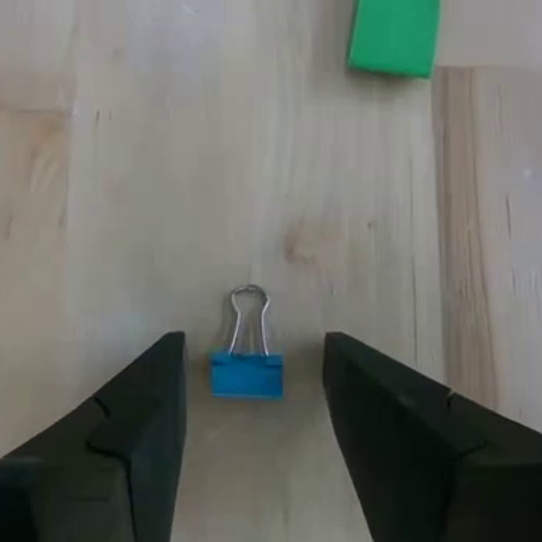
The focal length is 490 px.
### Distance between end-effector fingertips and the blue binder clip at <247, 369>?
Something like 0.7 centimetres.

